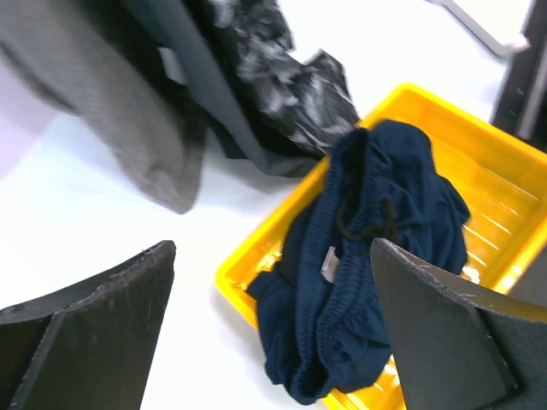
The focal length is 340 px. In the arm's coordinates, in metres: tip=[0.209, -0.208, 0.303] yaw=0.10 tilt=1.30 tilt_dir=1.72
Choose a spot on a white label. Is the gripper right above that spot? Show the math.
White label: at (331, 262)
Going straight down, the gripper lands at: (306, 303)
Offset right in the image ~ 0.026 m
Offset up in the image ~ 0.045 m
Image right, in the arm's axes = (cos(yaw), sin(yaw)) = (cos(0.10), sin(0.10)) = (0.995, 0.100)
Image up, in the arm's axes = (-sin(yaw), cos(yaw)) = (-0.100, 0.995)
Move = offset right * image right + offset up * image up = 0.026 * (0.995, 0.100) + 0.045 * (-0.100, 0.995) = (0.021, 0.047) m
Goal = tip + move = (0.209, -0.208) + (0.021, 0.047) = (0.230, -0.161) m
Length of the move = sqrt(0.021**2 + 0.047**2) = 0.051 m
Lined up (within 0.02 m)? 0.051 >= 0.02, so no
